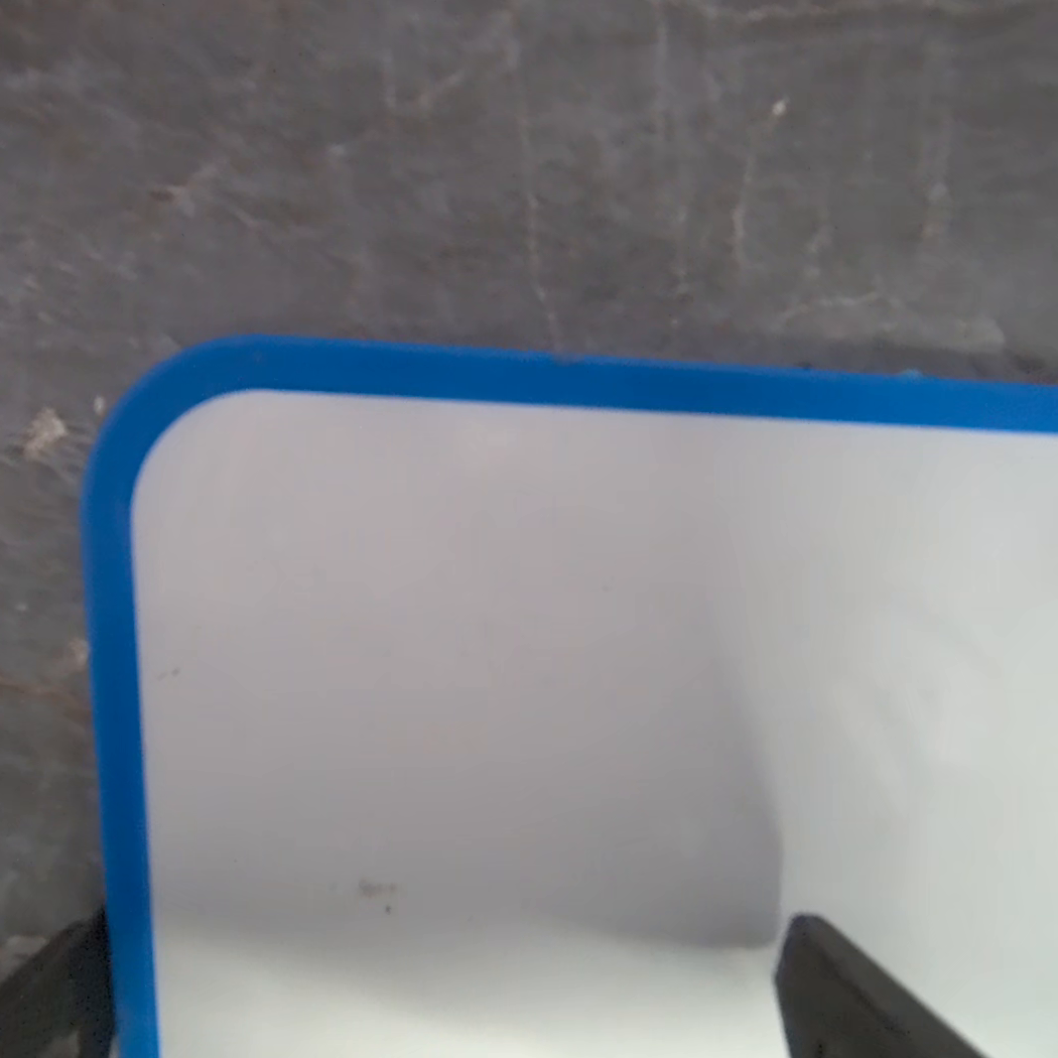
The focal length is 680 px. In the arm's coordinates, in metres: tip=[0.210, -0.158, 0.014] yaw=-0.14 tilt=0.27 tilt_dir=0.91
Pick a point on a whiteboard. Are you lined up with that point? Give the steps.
Whiteboard: at (560, 682)
Going straight down, the gripper lands at: (428, 938)
Offset right in the picture: about 0.018 m
Offset up in the picture: about 0.037 m
Picture right, in the arm's axes = (cos(yaw), sin(yaw)) = (cos(-0.14), sin(-0.14)) = (0.990, -0.140)
Picture up, in the arm's axes = (-sin(yaw), cos(yaw)) = (0.140, 0.990)
Move = offset right * picture right + offset up * picture up = 0.018 * (0.990, -0.140) + 0.037 * (0.140, 0.990) = (0.023, 0.034) m
Goal = tip + move = (0.210, -0.158) + (0.023, 0.034) = (0.233, -0.124) m
Length of the move = sqrt(0.023^2 + 0.034^2) = 0.041 m
Lined up (within 0.02 m)? 0.041 >= 0.02, so no
